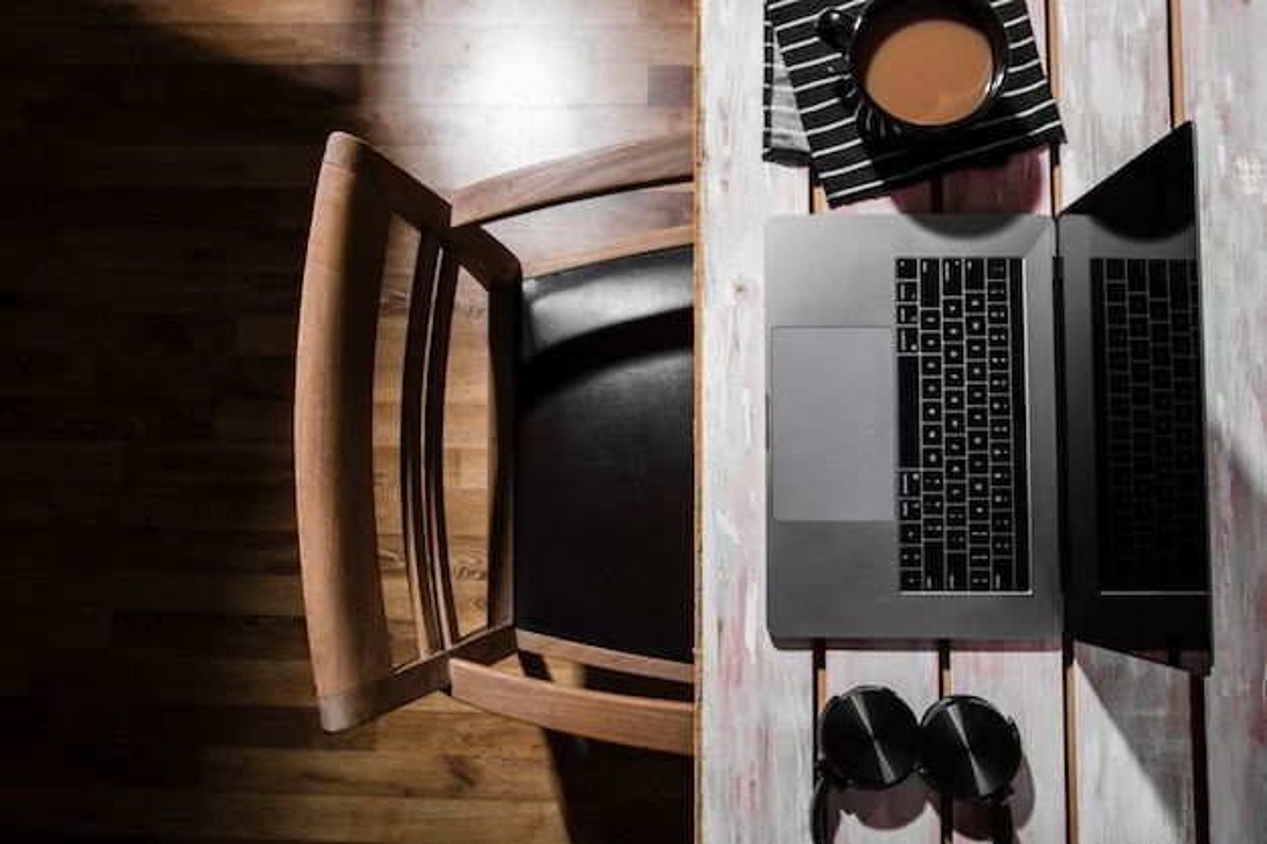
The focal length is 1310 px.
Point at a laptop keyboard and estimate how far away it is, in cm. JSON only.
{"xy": [960, 424], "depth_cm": 104.8}
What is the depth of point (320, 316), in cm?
99.1
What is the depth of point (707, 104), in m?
1.082
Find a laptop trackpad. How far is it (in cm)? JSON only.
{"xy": [832, 424], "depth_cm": 105.5}
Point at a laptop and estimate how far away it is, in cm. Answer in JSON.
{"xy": [992, 419], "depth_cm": 104.7}
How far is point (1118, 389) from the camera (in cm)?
96.2
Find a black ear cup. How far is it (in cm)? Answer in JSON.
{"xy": [869, 737], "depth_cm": 101.8}
